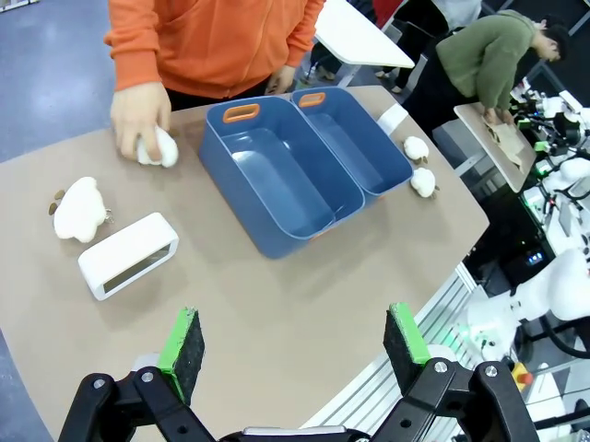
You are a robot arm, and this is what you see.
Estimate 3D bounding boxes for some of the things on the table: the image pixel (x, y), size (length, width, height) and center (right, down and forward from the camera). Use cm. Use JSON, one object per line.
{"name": "white rectangular box", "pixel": [107, 267], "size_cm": [13.2, 5.7, 6.9], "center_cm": [-22.6, 5.2, 41.1]}
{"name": "blue plastic storage bin", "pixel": [286, 188], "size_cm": [28.5, 21.0, 9.6], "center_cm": [-3.5, -9.1, 59.2]}

